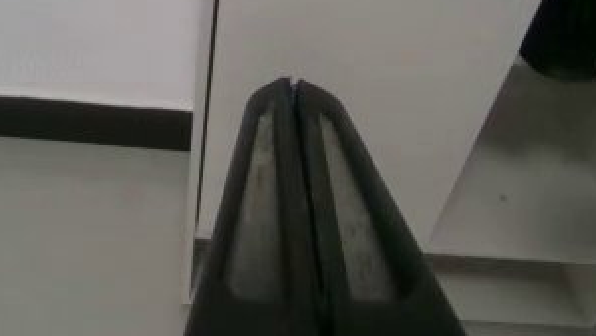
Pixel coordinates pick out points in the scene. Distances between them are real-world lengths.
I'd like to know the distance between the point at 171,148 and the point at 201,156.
Approx. 13.3 in.

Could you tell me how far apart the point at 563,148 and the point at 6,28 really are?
Approx. 26.7 in.

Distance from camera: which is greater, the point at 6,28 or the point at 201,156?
The point at 6,28.

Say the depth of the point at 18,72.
Approx. 30.7 in.

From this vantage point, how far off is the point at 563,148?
Approx. 31.8 in.

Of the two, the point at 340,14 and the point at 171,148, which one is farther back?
The point at 171,148.

